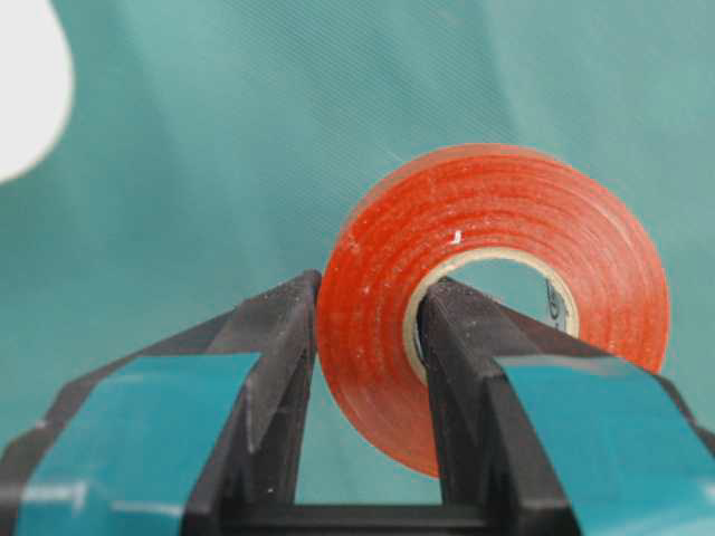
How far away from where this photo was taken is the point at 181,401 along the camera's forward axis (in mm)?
85

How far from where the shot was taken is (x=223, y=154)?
240 mm

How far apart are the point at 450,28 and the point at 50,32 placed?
4.78 inches

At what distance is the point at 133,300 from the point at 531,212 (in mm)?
163

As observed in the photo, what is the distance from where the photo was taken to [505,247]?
5.16 inches

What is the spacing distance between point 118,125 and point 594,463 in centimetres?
20.8

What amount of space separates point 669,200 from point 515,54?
0.232ft

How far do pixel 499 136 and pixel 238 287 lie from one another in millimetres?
102

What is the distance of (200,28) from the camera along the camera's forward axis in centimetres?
23.4

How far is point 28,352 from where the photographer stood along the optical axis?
254mm

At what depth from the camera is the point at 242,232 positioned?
9.60 inches

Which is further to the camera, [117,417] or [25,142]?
[25,142]

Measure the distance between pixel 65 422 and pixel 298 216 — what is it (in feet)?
0.550

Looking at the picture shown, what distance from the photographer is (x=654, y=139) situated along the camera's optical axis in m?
0.233

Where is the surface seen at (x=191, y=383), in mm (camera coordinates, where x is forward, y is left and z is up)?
(88, 19, -15)

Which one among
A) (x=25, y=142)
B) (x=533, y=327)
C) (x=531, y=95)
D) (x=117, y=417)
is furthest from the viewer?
(x=531, y=95)

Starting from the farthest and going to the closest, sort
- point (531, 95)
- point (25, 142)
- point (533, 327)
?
point (531, 95) > point (25, 142) > point (533, 327)

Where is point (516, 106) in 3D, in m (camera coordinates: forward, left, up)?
(0.233, -0.056, 0.051)

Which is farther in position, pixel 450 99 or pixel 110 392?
pixel 450 99

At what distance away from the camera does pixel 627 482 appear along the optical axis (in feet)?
0.227

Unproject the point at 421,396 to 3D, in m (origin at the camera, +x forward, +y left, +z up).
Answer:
(0.140, -0.015, -0.026)

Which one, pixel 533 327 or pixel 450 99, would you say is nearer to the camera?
pixel 533 327

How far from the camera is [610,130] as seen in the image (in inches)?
9.18
